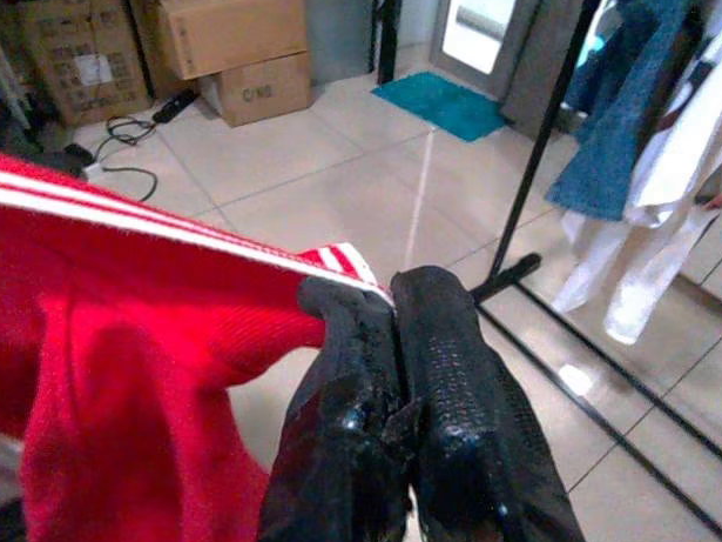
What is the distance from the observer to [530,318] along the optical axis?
1.097 meters

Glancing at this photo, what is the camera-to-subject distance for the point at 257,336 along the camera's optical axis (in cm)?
11.9

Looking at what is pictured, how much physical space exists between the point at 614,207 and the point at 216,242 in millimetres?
641

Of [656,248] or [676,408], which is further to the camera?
[676,408]

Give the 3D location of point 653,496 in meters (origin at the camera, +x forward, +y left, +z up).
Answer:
(0.838, -0.514, -0.396)

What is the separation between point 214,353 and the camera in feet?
0.435

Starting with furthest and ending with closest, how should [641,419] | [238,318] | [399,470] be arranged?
[641,419], [238,318], [399,470]

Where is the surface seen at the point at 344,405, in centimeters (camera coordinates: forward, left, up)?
(6.1, 0.2, -1.7)

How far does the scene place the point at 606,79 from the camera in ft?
2.387

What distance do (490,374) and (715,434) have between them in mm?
1120

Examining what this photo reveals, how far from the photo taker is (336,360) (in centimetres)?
6.9

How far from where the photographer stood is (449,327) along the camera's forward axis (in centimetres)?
7.2

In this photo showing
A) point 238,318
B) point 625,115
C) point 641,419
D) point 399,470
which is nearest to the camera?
point 399,470

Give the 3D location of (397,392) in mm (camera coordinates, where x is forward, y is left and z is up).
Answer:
(65, -5, -16)

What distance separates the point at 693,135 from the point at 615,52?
22.1 centimetres

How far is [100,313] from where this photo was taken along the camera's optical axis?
5.63 inches

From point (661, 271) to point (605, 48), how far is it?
1.144ft

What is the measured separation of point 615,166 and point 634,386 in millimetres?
587

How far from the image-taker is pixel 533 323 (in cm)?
108.4

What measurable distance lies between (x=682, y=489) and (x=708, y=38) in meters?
0.743

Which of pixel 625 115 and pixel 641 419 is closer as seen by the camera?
pixel 625 115

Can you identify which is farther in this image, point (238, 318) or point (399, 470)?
point (238, 318)

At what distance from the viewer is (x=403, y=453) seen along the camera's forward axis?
0.200ft
